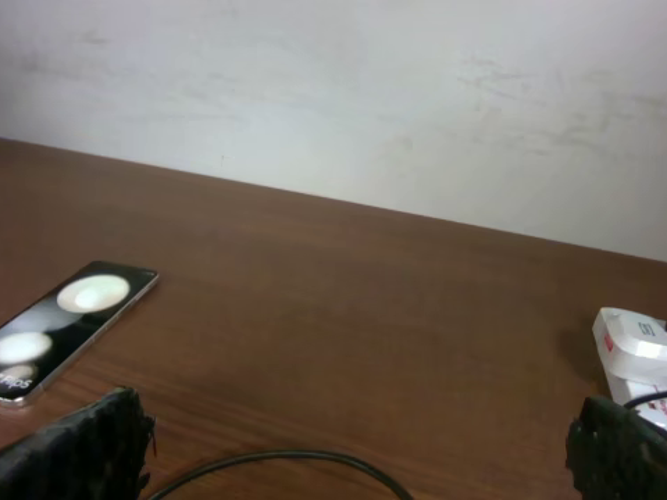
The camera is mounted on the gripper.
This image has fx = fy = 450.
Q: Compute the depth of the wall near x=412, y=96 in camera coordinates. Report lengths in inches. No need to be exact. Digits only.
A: 22
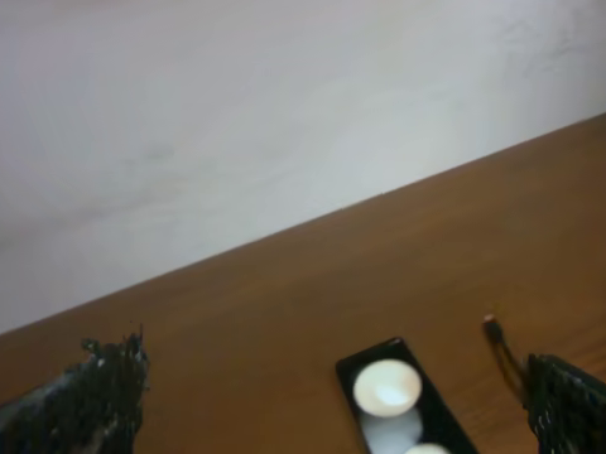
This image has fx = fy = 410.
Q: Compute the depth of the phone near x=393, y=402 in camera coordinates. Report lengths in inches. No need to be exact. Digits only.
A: 13
